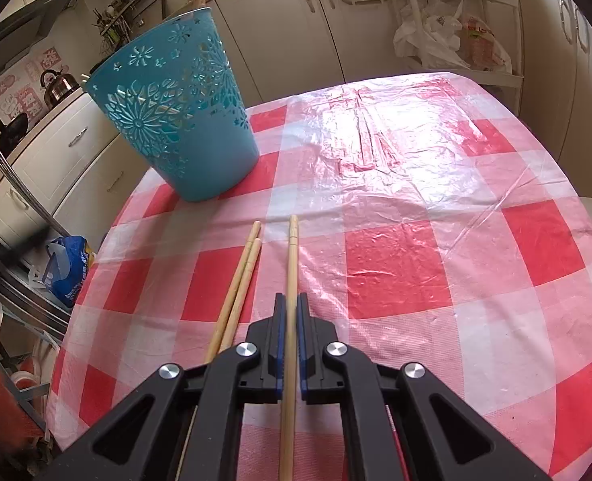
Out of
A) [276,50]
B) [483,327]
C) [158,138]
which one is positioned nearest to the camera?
[483,327]

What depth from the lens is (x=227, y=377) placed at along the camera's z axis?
0.07m

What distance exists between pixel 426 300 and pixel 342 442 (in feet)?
0.26

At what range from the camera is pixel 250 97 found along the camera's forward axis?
3.174ft

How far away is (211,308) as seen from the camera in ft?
0.49

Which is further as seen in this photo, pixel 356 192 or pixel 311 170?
pixel 311 170

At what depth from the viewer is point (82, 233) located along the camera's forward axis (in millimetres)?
852

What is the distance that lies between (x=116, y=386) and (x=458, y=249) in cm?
25.2

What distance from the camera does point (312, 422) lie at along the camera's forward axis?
92 millimetres

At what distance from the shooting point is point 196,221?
209 millimetres

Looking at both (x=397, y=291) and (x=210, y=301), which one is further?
(x=210, y=301)

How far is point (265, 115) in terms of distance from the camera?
0.30 metres

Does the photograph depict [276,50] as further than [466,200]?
Yes

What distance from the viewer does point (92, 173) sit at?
88.4cm

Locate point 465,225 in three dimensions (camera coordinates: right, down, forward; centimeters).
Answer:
(10.3, -0.9, 12.5)

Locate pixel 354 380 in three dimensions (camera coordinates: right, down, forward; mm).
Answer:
(18, 42, 64)

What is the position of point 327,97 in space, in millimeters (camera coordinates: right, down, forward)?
(42, -186, 282)

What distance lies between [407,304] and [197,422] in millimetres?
106

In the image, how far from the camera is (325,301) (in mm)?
129

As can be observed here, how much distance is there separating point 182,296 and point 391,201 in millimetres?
159

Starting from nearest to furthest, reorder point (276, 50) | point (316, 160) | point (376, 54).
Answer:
1. point (316, 160)
2. point (376, 54)
3. point (276, 50)

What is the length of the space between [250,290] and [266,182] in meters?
0.10

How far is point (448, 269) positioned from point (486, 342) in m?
0.05
